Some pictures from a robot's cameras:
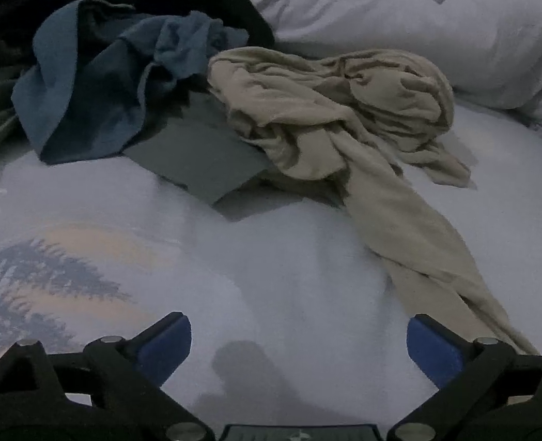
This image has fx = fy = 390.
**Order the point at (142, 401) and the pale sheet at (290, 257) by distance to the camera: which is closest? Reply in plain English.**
The point at (142, 401), it seems.

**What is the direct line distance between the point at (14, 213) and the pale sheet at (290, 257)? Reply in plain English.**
It comes to 169 mm.

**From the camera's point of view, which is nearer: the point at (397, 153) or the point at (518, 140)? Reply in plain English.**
It's the point at (397, 153).

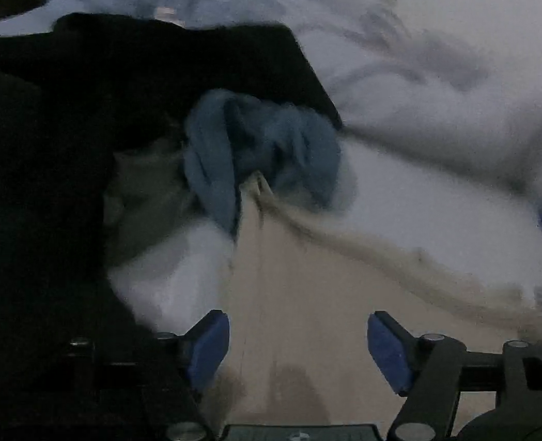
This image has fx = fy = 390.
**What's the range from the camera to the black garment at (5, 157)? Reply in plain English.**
The black garment at (5, 157) sits about 186 mm away.

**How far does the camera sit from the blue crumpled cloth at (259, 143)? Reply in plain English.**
Depth: 362 mm.

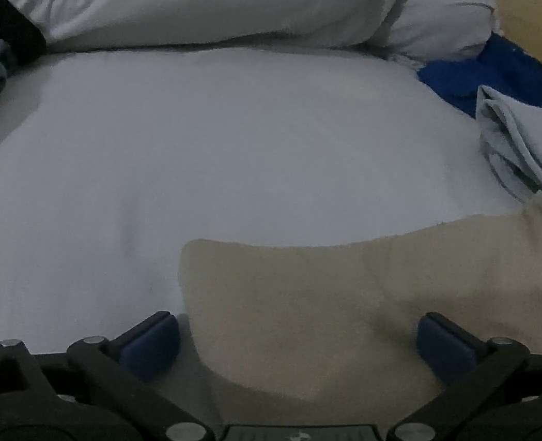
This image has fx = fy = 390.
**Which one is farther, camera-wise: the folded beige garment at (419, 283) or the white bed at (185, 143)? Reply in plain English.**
It would be the white bed.

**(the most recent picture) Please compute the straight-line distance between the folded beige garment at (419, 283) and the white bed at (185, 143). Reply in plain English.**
176 mm

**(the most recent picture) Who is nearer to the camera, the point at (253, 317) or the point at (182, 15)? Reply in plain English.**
The point at (253, 317) is nearer.

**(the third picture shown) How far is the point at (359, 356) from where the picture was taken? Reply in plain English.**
About 125 mm from the camera.

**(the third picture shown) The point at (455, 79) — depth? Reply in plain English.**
Around 585 mm.

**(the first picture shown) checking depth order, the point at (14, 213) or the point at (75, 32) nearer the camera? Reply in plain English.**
The point at (14, 213), it seems.

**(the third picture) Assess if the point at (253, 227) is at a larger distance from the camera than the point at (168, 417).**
yes

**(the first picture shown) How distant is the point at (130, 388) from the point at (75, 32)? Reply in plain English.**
roughly 269 mm

